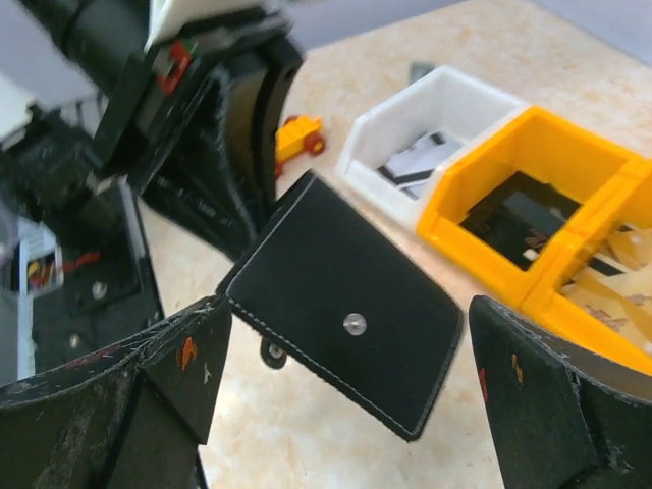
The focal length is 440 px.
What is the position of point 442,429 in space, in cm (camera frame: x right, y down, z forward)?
(9.1, 14.4, 33.6)

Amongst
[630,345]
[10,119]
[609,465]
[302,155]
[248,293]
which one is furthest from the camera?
[302,155]

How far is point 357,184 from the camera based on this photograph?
468 mm

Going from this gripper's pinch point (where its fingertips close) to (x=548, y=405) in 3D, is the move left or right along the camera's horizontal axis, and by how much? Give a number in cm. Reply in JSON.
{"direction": "right", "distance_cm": 3.8}

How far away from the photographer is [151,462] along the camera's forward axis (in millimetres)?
96

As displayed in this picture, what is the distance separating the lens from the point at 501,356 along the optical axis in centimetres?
11.3

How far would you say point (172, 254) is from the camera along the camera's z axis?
19.08 inches

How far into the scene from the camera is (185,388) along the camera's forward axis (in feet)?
0.375

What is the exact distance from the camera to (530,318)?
0.357 metres

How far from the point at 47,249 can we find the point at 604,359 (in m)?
0.559

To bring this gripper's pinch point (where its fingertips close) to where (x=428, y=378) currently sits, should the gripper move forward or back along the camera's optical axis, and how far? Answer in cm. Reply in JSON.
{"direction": "forward", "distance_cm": 4.2}

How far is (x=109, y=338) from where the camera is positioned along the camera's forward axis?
42.3 centimetres

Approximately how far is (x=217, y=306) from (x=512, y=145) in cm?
39.5

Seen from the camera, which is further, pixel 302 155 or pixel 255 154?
pixel 302 155

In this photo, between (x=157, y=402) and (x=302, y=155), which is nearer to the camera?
(x=157, y=402)

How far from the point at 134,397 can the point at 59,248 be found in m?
0.482

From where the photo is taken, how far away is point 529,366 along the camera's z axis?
95 mm

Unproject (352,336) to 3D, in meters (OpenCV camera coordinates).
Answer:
(0.011, 0.037, 0.177)

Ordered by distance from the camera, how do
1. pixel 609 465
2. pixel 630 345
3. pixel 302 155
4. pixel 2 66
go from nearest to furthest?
pixel 609 465, pixel 630 345, pixel 302 155, pixel 2 66

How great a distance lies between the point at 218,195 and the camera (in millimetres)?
218

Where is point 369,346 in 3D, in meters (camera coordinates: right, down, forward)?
(0.018, 0.042, 0.179)

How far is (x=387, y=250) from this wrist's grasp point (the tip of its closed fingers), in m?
0.060

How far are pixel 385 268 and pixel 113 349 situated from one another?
0.122 meters

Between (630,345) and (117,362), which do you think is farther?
(630,345)

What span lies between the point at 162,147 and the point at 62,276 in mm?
355

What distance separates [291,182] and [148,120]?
0.344 metres

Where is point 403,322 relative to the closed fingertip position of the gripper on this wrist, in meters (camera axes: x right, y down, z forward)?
(0.027, 0.013, 0.042)
